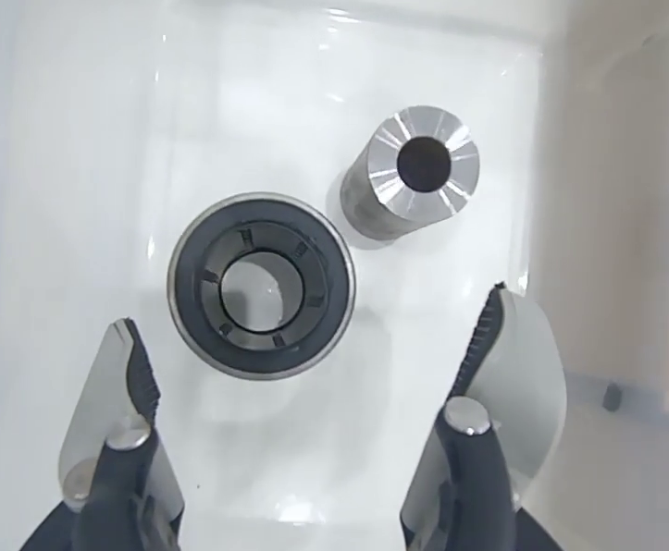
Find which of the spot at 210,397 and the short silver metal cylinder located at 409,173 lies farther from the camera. the spot at 210,397
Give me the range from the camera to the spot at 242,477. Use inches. 7.2 inches
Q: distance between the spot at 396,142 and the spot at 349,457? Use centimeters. 13.2 centimeters
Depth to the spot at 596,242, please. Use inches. 6.7 inches
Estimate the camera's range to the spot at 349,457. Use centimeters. 19.1 centimeters
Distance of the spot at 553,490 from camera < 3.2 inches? nope
